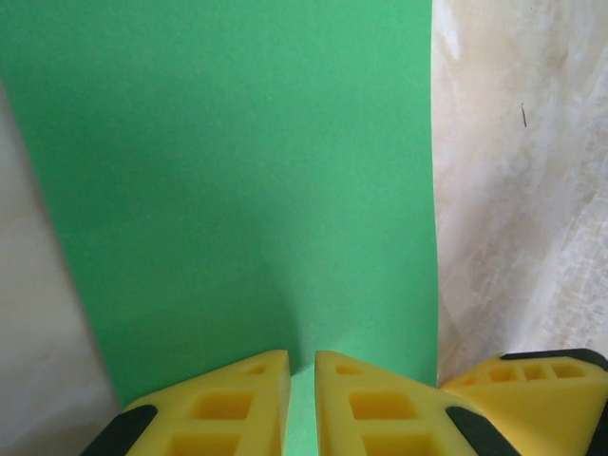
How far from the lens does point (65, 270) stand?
0.189ft

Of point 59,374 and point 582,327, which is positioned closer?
point 59,374

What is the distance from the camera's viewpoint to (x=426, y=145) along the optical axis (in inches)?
4.26

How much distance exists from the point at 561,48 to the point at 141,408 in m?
0.19

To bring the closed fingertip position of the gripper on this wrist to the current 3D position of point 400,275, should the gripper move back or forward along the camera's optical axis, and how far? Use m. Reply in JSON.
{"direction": "forward", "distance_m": 0.023}

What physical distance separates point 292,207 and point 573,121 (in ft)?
0.57

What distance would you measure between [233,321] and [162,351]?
0.01 m

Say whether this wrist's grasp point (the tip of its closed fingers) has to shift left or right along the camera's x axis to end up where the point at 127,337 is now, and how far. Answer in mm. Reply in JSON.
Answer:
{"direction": "left", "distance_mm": 31}

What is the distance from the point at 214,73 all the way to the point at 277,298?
0.05m

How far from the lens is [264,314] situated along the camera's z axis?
85mm

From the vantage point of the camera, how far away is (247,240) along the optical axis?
0.08m

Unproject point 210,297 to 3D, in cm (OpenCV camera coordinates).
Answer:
(-1.8, 1.3, 7.5)

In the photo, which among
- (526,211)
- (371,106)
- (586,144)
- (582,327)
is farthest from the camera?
(582,327)

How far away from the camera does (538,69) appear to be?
14.3cm

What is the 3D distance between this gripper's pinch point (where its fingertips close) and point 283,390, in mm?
11

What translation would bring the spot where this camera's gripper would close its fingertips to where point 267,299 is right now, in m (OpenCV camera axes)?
(-0.008, -0.019, -0.009)

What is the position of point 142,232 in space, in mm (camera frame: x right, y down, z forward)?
(-26, 0, 64)

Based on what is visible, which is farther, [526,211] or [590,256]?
[590,256]

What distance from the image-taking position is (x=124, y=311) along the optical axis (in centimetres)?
6.5

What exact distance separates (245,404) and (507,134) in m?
0.13

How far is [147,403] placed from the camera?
66 mm

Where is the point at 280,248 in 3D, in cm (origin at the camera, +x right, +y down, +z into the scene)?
(-0.4, 0.4, 8.3)

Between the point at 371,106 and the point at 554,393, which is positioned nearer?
the point at 371,106

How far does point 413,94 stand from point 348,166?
0.097 feet

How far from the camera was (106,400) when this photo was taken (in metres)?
0.07

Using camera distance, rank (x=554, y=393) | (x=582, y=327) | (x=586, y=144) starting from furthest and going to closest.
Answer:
1. (x=582, y=327)
2. (x=586, y=144)
3. (x=554, y=393)

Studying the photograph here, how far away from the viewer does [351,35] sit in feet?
0.27
